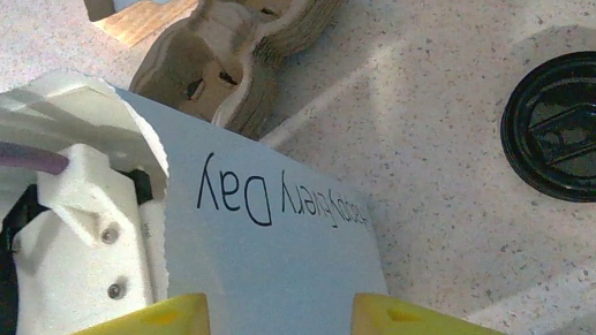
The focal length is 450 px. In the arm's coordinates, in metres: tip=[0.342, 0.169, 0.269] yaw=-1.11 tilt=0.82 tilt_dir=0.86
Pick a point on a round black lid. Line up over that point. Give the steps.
Round black lid: pixel (576, 127)
Spot straight below the gripper: (419, 288)
Offset right in the picture ≈ 0.108 m
Offset up in the picture ≈ 0.097 m
Picture right, in the arm's axes = (cos(yaw), sin(yaw)) = (cos(-1.11), sin(-1.11)) = (0.445, -0.896)
Picture up, in the arm's axes = (-sin(yaw), cos(yaw)) = (0.896, 0.445)
Move = offset right × picture right + offset up × picture up = 0.108 × (0.445, -0.896) + 0.097 × (0.896, 0.445) = (0.135, -0.054) m
New position = tip + move = (0.342, 0.169) + (0.135, -0.054) = (0.477, 0.115) m
Distance to move = √(0.135² + (-0.054)²) = 0.145 m
Lined up before moving (within 0.02 m)? 0.145 ≥ 0.02, so no
